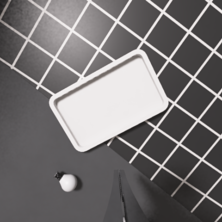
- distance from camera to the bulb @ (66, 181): 21.1 cm
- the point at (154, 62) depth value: 21.0 cm
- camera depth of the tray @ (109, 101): 21.3 cm
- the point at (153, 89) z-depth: 21.1 cm
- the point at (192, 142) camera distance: 22.8 cm
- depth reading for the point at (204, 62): 21.0 cm
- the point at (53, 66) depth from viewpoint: 21.1 cm
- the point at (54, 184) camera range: 23.5 cm
